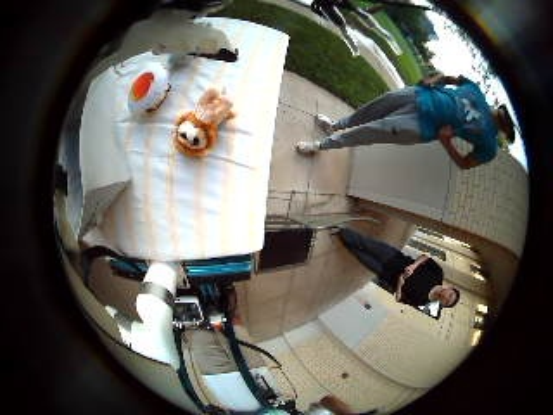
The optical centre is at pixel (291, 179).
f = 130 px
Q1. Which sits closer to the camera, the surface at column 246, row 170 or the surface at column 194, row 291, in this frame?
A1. The surface at column 246, row 170

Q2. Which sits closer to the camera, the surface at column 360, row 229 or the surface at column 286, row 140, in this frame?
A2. The surface at column 286, row 140

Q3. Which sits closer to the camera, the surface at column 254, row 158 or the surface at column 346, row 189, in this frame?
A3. The surface at column 254, row 158

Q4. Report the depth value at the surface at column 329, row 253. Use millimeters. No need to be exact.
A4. 1713 mm

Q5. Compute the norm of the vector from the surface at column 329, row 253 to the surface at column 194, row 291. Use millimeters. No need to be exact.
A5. 1720 mm

